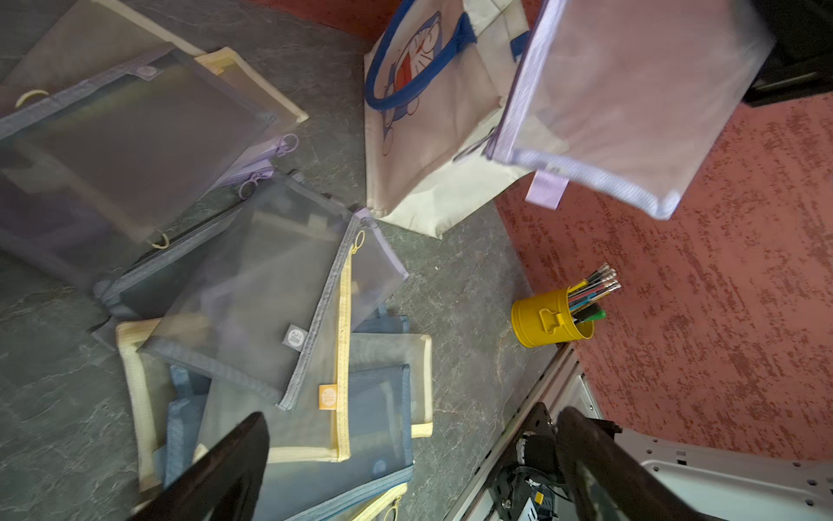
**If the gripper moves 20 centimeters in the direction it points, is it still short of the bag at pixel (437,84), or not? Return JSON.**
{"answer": true}

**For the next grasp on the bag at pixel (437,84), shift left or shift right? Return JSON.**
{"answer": "right"}

